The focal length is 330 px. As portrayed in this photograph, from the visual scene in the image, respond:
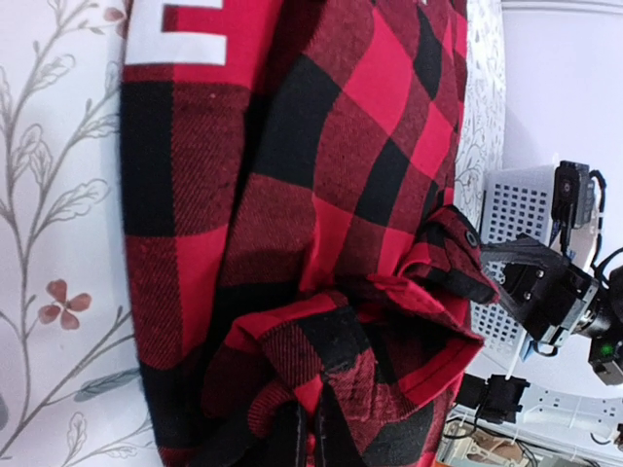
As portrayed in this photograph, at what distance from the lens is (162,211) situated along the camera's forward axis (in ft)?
0.244

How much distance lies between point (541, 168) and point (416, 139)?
1.060ft

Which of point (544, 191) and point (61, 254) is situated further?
point (544, 191)

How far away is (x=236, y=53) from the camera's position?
0.075m

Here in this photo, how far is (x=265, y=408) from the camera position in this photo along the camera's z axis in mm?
75

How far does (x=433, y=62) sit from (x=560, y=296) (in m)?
0.201

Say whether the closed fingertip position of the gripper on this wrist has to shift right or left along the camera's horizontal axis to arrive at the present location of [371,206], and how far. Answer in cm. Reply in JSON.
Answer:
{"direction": "right", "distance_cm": 2.8}

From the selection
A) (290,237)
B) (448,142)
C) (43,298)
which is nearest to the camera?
(43,298)

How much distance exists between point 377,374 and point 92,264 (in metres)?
0.092

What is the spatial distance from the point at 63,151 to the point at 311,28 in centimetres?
7.3

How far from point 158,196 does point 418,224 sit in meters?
0.158

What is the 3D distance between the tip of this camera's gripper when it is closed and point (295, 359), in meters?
0.023

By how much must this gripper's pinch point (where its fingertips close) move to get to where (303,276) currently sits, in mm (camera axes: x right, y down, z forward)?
(-2, -35, 20)

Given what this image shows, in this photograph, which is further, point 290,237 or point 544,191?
point 544,191

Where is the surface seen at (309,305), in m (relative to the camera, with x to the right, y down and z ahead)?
(0.000, 0.023, 0.097)

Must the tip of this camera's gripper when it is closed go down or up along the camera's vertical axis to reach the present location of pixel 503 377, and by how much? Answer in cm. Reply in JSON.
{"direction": "down", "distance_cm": 21.7}

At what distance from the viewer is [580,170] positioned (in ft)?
0.649

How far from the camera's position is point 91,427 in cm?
7.4

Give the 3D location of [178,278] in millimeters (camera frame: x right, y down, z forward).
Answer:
(-33, 13, 81)

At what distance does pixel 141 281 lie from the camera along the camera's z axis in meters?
0.078

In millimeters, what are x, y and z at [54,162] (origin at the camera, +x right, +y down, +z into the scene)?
(-59, -15, 61)

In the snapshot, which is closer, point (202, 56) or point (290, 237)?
point (202, 56)

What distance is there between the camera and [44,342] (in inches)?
2.47

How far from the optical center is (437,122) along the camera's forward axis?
169mm

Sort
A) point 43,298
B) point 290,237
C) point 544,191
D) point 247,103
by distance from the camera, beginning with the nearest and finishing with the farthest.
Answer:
point 43,298 < point 247,103 < point 290,237 < point 544,191

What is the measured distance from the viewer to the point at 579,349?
523 millimetres

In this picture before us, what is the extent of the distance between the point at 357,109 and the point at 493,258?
7.03 inches
